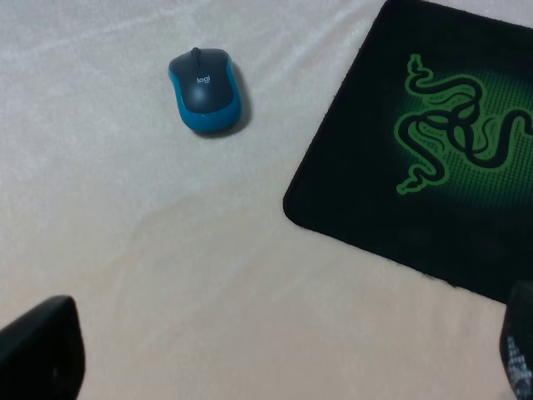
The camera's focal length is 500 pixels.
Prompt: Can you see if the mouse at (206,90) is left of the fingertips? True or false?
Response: True.

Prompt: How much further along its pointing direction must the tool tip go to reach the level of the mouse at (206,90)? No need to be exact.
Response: Estimated 12 in.

